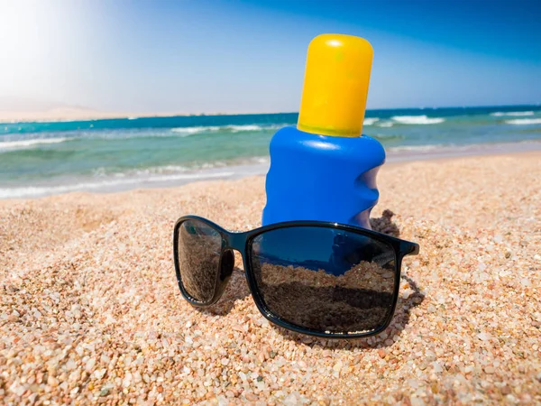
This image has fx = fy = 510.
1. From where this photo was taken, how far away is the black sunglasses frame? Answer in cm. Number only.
30.4
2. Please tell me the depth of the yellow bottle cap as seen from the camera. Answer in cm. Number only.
29.3
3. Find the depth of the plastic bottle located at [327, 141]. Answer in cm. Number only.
29.4
